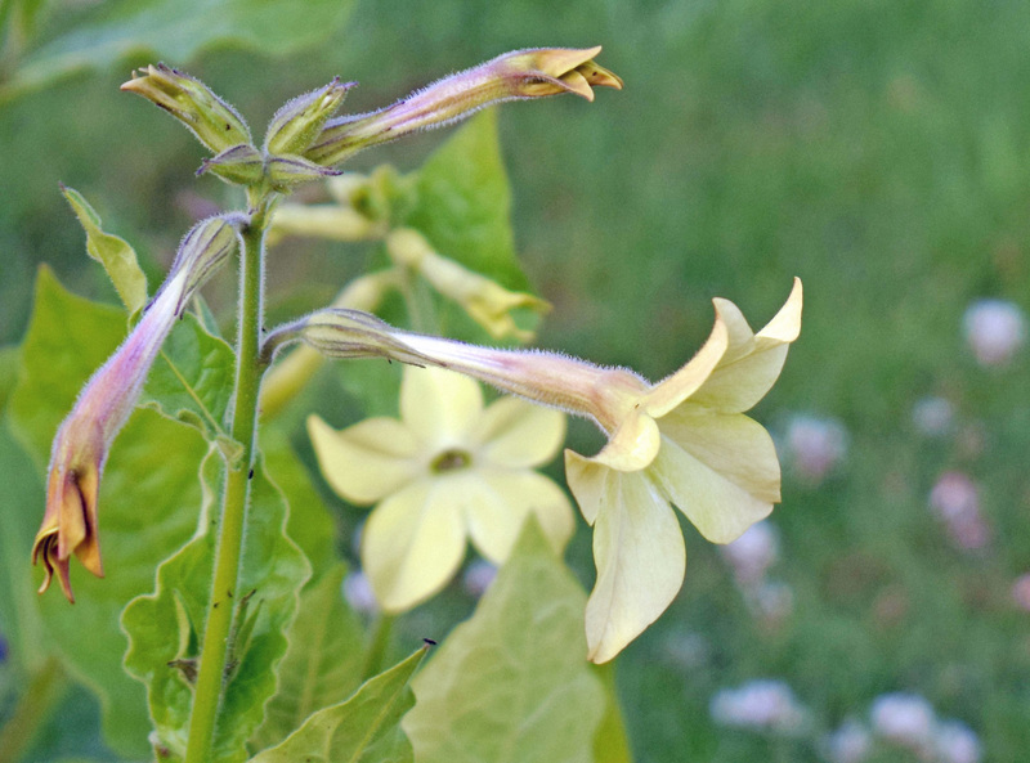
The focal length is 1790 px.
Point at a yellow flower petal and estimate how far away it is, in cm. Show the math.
Position in the image: (632, 562)
Edge pixels: (614, 655), (645, 472)
Size in the image = sqrt((645 - 614)^2 + (655 - 472)^2) = 186 px
Actual size: about 2.3 cm
Depth = focal length * actual size / size in the image = 1790 * 2.3 / 186 = 22.1 cm
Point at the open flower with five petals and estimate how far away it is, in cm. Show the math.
Position in the image: (444, 480)
Edge pixels: (357, 503), (563, 436)
Size in the image = sqrt((563 - 357)^2 + (503 - 436)^2) = 217 px
Actual size: about 3.8 cm
Depth = focal length * actual size / size in the image = 1790 * 3.8 / 217 = 31.3 cm
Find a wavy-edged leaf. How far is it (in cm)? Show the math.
Position in the image: (125, 497)
Edge pixels: (44, 269), (137, 755)
Size in the image = sqrt((137 - 44)^2 + (755 - 269)^2) = 495 px
Actual size: about 8.1 cm
Depth = focal length * actual size / size in the image = 1790 * 8.1 / 495 = 29.3 cm
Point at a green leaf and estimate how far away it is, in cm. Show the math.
Position in the image: (187, 611)
Edge pixels: (174, 758), (264, 470)
Size in the image = sqrt((264 - 174)^2 + (758 - 470)^2) = 302 px
Actual size: about 4.1 cm
Depth = focal length * actual size / size in the image = 1790 * 4.1 / 302 = 24.3 cm
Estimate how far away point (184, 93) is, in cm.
22.3
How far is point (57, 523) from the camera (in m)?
0.20
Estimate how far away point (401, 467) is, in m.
0.32
